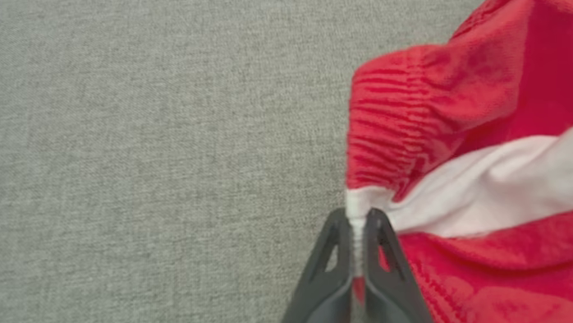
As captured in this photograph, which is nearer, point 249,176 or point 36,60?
point 249,176

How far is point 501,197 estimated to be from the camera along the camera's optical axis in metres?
0.106

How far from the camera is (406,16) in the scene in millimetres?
186

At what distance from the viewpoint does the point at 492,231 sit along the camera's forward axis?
0.108 metres

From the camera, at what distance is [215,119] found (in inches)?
6.45

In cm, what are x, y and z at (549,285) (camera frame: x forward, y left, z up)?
(10.0, -7.4, -3.4)

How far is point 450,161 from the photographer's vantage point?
0.111 meters

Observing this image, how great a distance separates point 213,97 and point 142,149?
34 millimetres

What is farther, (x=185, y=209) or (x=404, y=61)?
(x=185, y=209)

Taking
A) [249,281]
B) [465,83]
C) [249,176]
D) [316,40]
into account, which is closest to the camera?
[465,83]

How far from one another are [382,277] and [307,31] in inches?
5.34

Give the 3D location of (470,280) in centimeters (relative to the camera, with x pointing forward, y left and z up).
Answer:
(10.5, -5.2, -3.4)

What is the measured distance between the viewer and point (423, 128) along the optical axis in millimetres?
101

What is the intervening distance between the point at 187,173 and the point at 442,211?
0.091 metres

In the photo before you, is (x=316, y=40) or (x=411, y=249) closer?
(x=411, y=249)

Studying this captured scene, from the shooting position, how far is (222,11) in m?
0.203

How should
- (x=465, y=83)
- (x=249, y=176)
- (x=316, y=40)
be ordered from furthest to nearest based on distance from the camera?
(x=316, y=40)
(x=249, y=176)
(x=465, y=83)

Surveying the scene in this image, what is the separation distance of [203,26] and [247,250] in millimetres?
115

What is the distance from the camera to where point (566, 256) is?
3.82 inches

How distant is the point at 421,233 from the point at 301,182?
0.047m

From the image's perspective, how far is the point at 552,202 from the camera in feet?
0.324

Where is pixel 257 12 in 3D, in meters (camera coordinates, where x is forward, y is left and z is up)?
(0.199, 0.013, 0.070)
